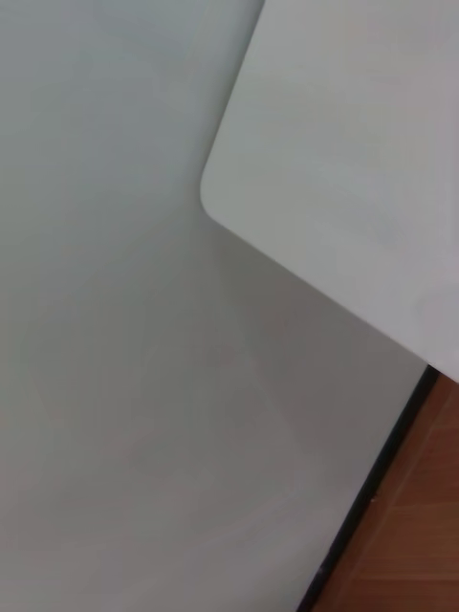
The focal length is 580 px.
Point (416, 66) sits 337 mm from the camera.
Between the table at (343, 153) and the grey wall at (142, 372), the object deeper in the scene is the grey wall.
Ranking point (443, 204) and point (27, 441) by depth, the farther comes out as point (27, 441).
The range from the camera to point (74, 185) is 398 mm.
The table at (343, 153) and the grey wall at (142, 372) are 270 mm apart.
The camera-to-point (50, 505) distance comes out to 527 mm.
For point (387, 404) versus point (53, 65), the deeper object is point (387, 404).
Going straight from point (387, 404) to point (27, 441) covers 716 mm.
